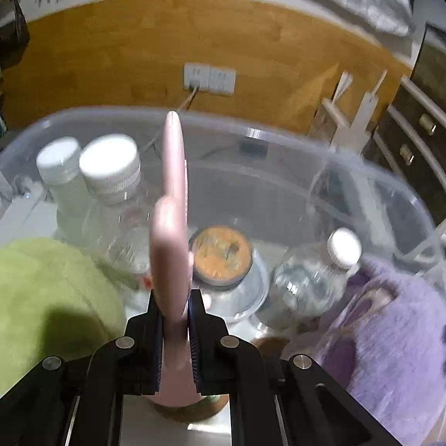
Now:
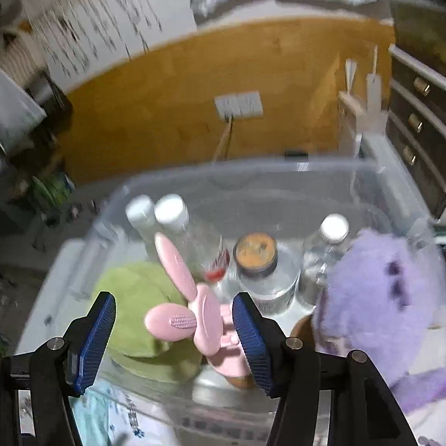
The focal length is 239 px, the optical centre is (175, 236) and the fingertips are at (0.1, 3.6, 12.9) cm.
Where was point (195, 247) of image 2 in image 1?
[133, 228]
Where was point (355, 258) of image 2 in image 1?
[405, 310]
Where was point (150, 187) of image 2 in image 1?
[82, 127]
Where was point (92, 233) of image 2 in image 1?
out of view
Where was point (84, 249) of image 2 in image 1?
out of view
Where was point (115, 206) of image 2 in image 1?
[25, 144]
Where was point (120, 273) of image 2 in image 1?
[9, 257]
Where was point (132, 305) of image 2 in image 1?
[24, 312]
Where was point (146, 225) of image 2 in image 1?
[62, 178]
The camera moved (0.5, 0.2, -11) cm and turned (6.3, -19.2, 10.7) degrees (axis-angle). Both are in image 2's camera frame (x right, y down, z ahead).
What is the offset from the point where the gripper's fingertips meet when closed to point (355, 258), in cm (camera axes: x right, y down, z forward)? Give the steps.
Match in image 1: (405, 310)
Lens distortion: too large to triangulate
Depth: about 13.2 cm
Right of the camera: about 12.6 cm
Down from the camera: about 1.5 cm
Offset = (right, down, depth) - fingertips = (12.6, 1.5, 13.2) - (0.1, 3.6, 12.9) = (12.5, -2.1, 0.3) cm
Would closing now pinch that exact spot? no
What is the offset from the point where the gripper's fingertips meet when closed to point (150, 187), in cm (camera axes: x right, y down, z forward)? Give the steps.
Match in image 1: (82, 127)
Lens distortion: too large to triangulate
Depth: about 31.2 cm
Right of the camera: about -3.4 cm
Down from the camera: about -6.5 cm
Offset = (right, down, depth) - fingertips = (-3.4, -6.5, 31.2) - (0.1, 3.6, 12.9) = (-3.5, -10.1, 18.3) cm
Would closing now pinch that exact spot? no
